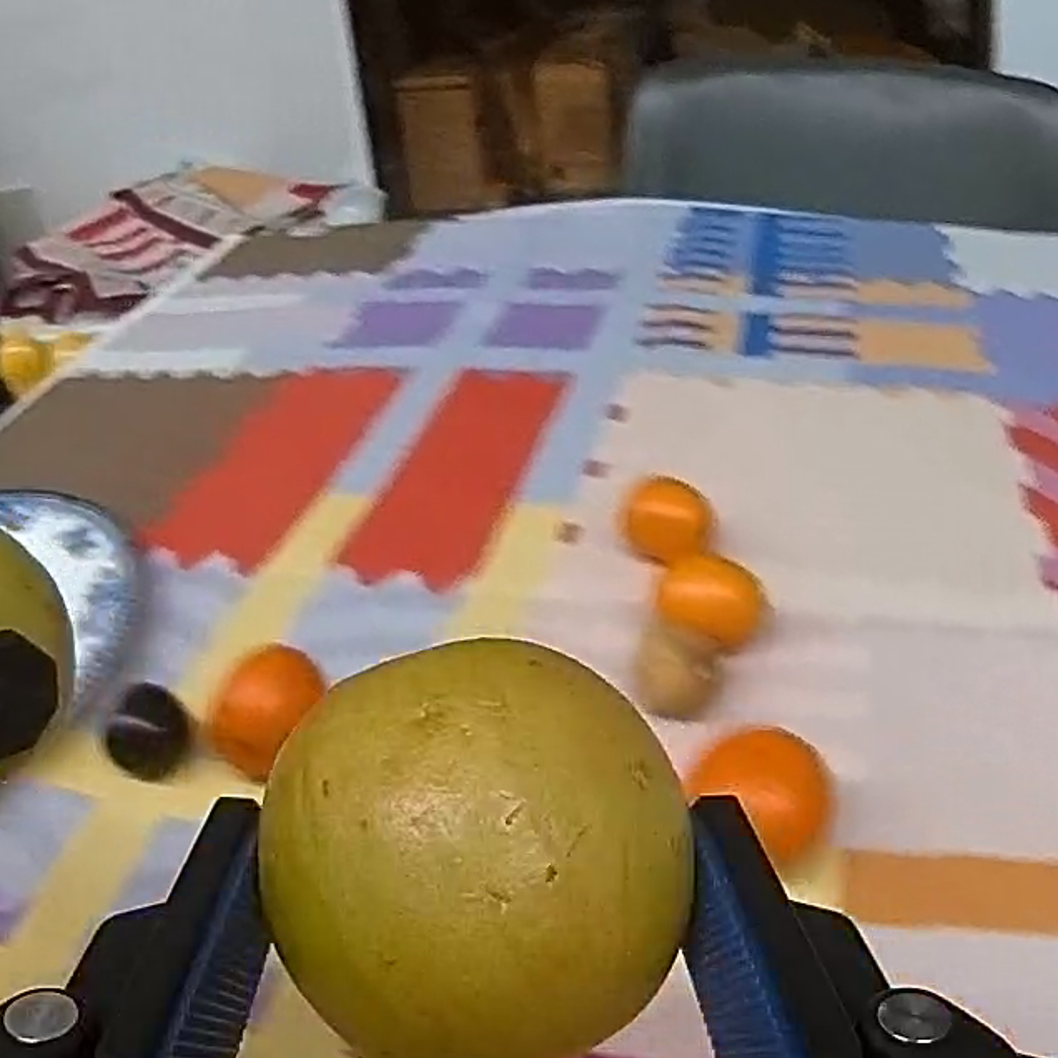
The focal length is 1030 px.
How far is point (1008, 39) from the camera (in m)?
0.951
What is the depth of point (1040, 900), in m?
0.236
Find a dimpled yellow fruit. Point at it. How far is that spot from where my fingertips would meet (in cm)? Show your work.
Where the fingertips would meet: at (484, 829), depth ≈ 12.9 cm
Dimpled yellow fruit: at (473, 844), depth ≈ 9.6 cm
Forward = object depth − fingertip depth = 9.6 − 12.9 = -3.3 cm
Right of the fingertips ≈ -0.1 cm
Down from the fingertips ≈ -0.8 cm
Distance = √(forward² + right² + down²) = √((-3.3)² + (-0.1)² + (-0.8)²) = 3.4 cm
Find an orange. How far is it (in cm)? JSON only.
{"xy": [769, 769], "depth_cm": 24.9}
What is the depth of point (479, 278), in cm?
64.3
